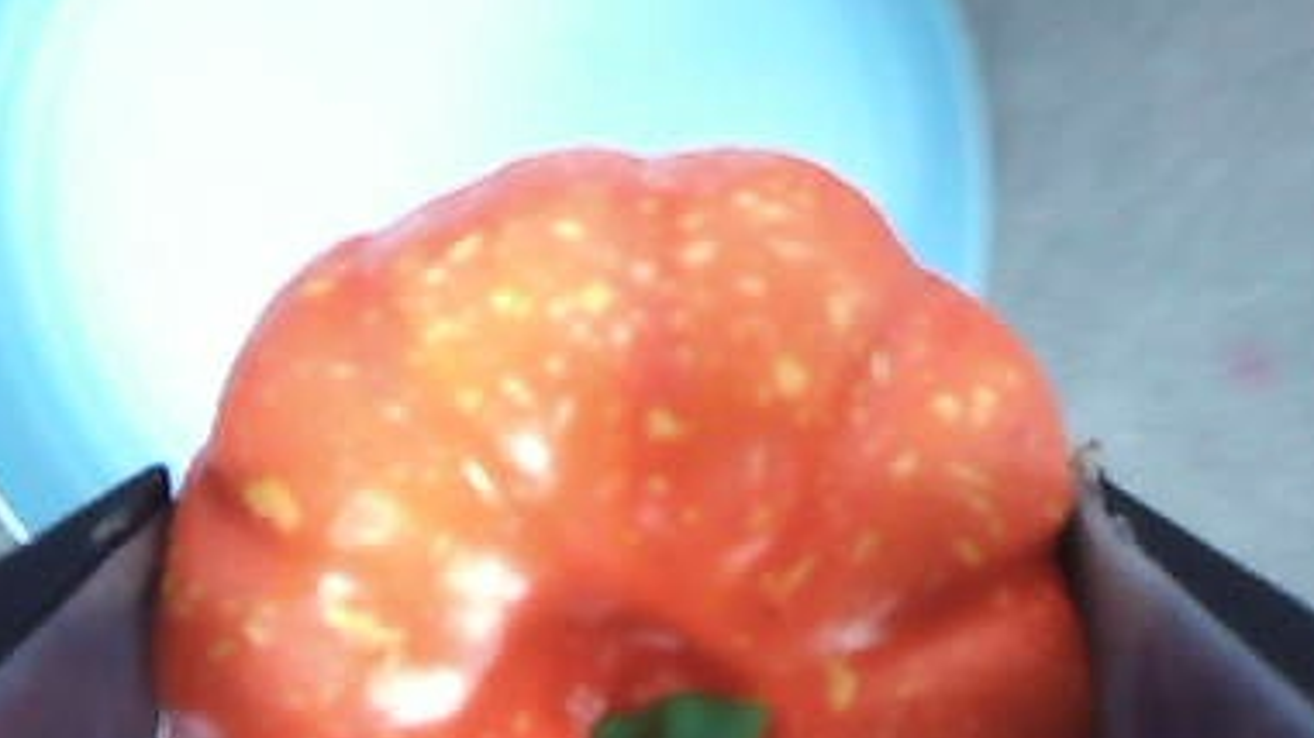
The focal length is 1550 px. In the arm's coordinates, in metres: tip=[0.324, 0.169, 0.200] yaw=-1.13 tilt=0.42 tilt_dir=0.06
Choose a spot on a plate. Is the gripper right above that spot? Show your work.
Plate: pixel (453, 43)
Where the gripper would land: (619, 509)
Gap right in the image ≈ -0.003 m
Gap up in the image ≈ 0.061 m
Image right, in the arm's axes = (cos(yaw), sin(yaw)) = (cos(-1.13), sin(-1.13)) = (0.427, -0.904)
Image up, in the arm's axes = (-sin(yaw), cos(yaw)) = (0.904, 0.427)
Move = gap right · image right + gap up · image up = -0.003 · (0.427, -0.904) + 0.061 · (0.904, 0.427) = (0.054, 0.029) m
Goal = tip + move = (0.324, 0.169) + (0.054, 0.029) = (0.378, 0.198) m
Length of the move = √(0.054² + 0.029²) = 0.061 m
Lined up (within 0.02 m)? 0.061 ≥ 0.02, so no
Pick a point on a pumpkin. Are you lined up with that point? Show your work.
Pumpkin: pixel (625, 577)
Where the gripper would land: (619, 509)
Gap right in the image ≈ -0.004 m
Gap up in the image ≈ 0.000 m
Image right, in the arm's axes = (cos(yaw), sin(yaw)) = (cos(-1.13), sin(-1.13)) = (0.427, -0.904)
Image up, in the arm's axes = (-sin(yaw), cos(yaw)) = (0.904, 0.427)
Move = gap right · image right + gap up · image up = -0.004 · (0.427, -0.904) + 0.000 · (0.904, 0.427) = (-0.002, 0.004) m
Goal = tip + move = (0.324, 0.169) + (-0.002, 0.004) = (0.322, 0.173) m
Length of the move = √((-0.002)² + 0.004²) = 0.004 m
Lined up (within 0.02 m)? 0.004 < 0.02, so yes
